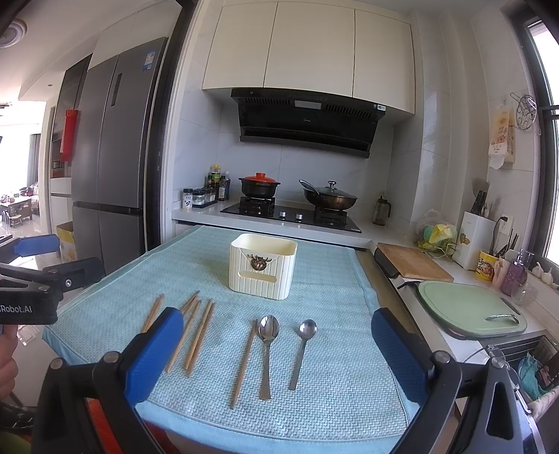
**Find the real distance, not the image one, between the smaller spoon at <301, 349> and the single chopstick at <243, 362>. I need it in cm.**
Around 11.8 cm.

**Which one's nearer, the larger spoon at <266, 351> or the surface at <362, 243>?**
The larger spoon at <266, 351>.

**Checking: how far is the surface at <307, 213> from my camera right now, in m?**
Around 1.439 m.

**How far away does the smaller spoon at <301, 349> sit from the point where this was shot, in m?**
Around 0.395 m.

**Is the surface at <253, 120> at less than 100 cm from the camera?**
No.

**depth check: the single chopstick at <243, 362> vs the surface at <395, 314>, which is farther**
The surface at <395, 314>.

